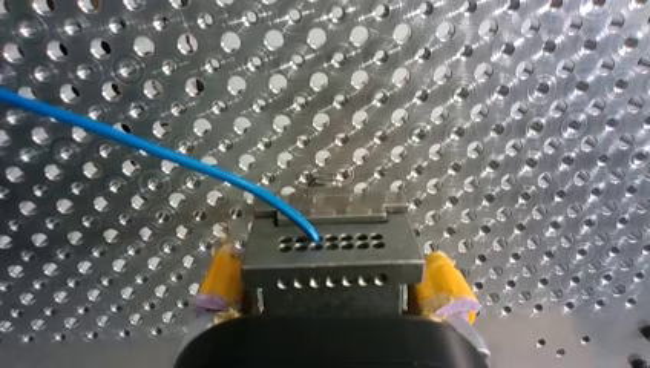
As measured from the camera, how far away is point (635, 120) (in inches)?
9.40

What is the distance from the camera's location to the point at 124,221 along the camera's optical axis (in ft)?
0.84

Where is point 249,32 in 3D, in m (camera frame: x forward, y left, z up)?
(0.214, 0.036, 0.076)

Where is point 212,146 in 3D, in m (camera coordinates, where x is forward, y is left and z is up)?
(0.238, 0.059, 0.026)

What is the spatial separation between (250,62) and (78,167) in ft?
0.35

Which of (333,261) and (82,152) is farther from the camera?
(82,152)

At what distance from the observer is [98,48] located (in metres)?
0.22

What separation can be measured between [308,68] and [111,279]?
170 millimetres

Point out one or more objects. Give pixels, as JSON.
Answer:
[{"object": "black connector", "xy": [333, 256]}]

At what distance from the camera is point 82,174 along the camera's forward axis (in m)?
0.24

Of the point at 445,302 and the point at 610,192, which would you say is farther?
the point at 610,192

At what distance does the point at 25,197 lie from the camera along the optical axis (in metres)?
0.25

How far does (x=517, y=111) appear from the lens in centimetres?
23.5

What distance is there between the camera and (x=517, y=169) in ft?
0.82

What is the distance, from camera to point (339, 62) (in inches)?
8.72

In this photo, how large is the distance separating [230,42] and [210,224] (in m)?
0.10
